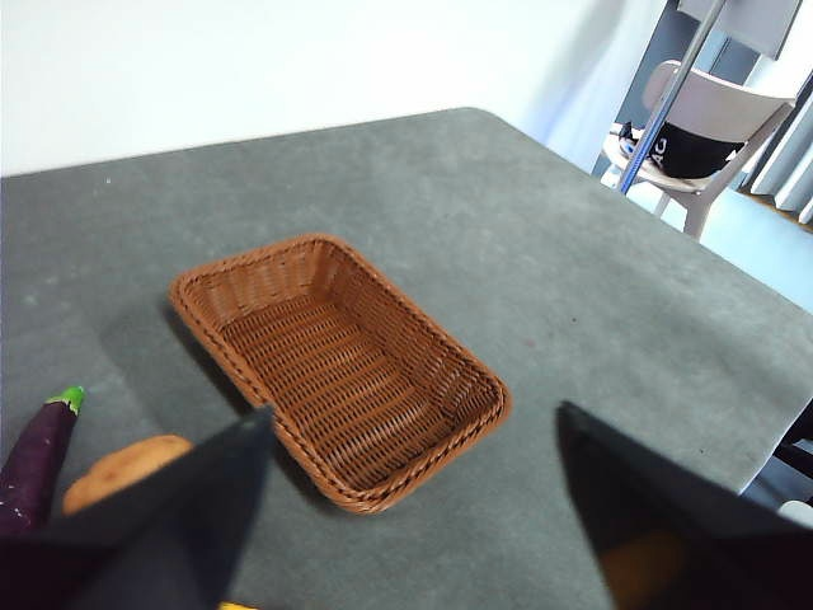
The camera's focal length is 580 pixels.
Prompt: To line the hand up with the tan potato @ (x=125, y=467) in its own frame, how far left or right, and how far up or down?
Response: Left: 19.8 centimetres, down: 16.9 centimetres.

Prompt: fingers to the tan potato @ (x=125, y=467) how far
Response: 33.8 centimetres.

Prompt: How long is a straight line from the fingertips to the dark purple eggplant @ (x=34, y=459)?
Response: 38.9 centimetres.

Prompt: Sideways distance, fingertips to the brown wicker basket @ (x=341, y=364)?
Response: Left: 7.5 centimetres.

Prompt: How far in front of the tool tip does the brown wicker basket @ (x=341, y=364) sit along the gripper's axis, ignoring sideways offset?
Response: 40.1 centimetres.

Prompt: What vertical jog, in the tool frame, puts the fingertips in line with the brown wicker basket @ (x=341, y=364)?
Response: Down: 18.3 centimetres.

